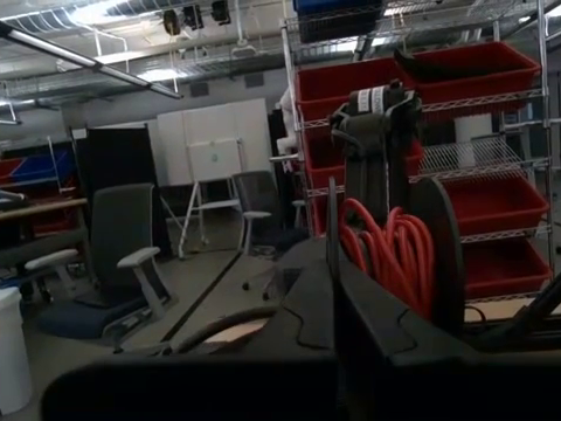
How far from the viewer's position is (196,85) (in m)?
5.45

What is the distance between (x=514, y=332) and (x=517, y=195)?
165.1 centimetres

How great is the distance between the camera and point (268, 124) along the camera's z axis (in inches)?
189.79

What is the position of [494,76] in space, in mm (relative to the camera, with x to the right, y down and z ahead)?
(972, -607, 1650)

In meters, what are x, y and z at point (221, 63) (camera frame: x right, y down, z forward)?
(-0.778, -1.946, 5.069)

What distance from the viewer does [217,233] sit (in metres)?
5.27

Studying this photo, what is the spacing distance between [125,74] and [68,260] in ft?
11.42

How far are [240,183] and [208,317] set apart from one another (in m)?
1.22

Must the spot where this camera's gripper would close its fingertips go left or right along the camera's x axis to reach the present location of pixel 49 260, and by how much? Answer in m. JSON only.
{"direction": "left", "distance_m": 1.254}

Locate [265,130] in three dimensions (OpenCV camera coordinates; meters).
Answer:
(-0.181, -1.020, 4.850)

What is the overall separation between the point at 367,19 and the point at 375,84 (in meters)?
0.31

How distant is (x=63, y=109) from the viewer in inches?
215.69

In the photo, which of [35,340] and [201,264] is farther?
[201,264]

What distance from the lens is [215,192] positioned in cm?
522.1

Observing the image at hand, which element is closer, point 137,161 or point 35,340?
point 35,340

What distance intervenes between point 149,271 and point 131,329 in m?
0.30

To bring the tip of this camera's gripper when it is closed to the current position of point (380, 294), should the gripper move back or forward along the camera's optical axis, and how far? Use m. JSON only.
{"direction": "back", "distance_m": 0.028}

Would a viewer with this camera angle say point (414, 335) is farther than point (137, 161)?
No

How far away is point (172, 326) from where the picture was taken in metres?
2.80

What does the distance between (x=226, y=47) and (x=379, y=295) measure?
17.285 ft

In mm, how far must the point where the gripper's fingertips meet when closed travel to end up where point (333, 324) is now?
41

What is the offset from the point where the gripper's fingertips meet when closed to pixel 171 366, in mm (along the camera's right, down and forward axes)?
(-27, -5, -73)

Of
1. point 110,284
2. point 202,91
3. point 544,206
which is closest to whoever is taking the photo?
point 544,206

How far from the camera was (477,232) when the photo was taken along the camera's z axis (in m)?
1.82

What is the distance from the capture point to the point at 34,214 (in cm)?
348.4

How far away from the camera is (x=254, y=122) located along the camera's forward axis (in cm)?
485.5

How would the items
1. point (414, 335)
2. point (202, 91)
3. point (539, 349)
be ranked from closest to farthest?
point (414, 335), point (539, 349), point (202, 91)
